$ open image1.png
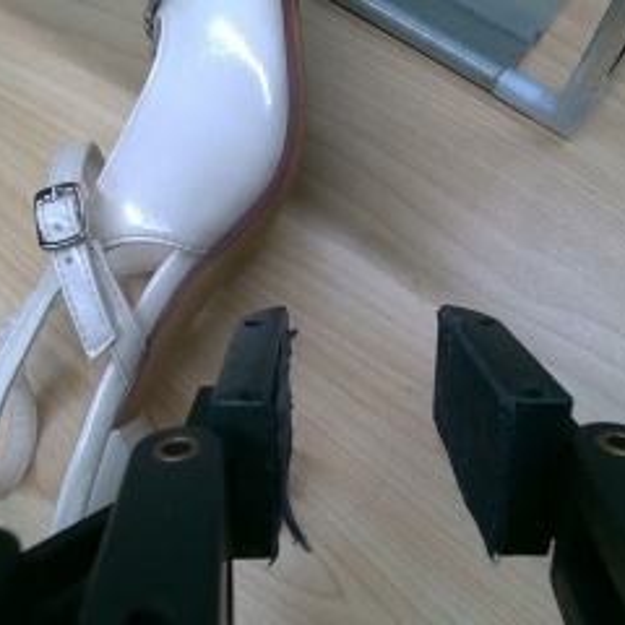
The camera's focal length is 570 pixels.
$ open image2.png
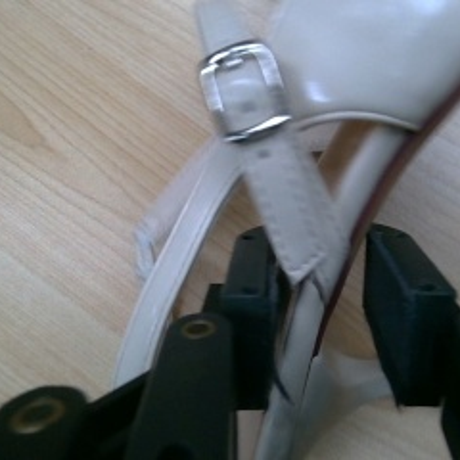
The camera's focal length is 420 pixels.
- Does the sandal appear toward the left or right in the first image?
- left
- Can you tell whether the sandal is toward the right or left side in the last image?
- right
